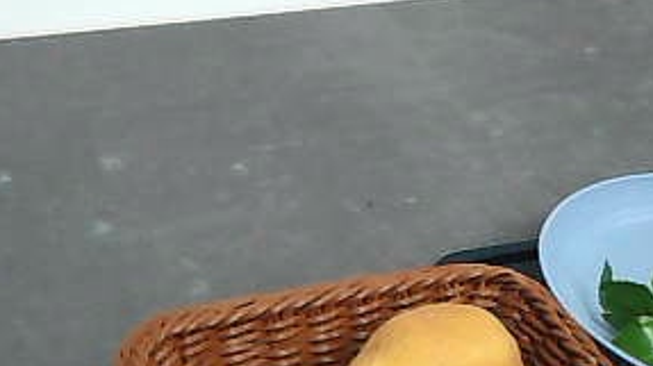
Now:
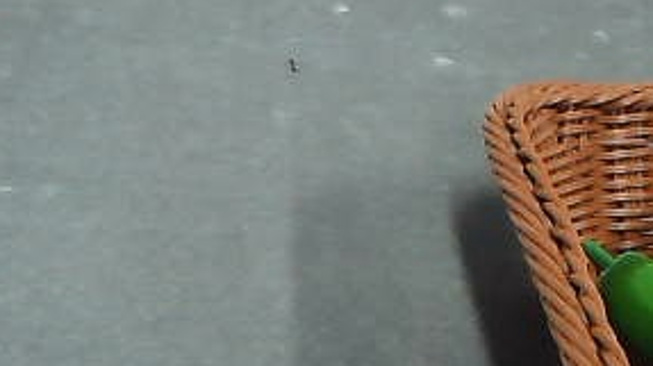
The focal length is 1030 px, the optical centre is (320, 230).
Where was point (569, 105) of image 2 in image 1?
[188, 332]
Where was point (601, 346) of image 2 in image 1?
out of view
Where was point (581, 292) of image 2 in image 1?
out of view
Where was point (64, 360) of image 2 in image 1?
out of view
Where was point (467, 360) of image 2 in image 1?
out of view
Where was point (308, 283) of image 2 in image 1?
out of view
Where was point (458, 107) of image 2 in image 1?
[117, 283]
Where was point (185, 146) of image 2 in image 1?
out of view
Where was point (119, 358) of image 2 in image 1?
out of view
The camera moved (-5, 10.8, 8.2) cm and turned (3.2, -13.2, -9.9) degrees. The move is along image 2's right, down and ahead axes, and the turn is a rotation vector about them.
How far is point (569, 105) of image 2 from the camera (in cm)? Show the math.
Match in image 1: (188, 332)
Lens distortion: small
Without the rotation = (188, 332) rotated by (-3.2, 13.2, 9.9) degrees = (405, 386)
Parallax in y = 386 - 105 = 281 px
Pixels from centre = 386 - 230 = 156 px
Depth = (focal length * move down - pixels from centre * move ahead) / parallax = (1030 * 10.8 - 156 * 8.2) / 281 = (11124 - 1279.2) / 281 = 9844.8 / 281 = 35.0 cm
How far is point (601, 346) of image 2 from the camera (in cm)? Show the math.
Match in image 1: out of view, so can't triangulate
Estimated depth ≈ 24.7 cm
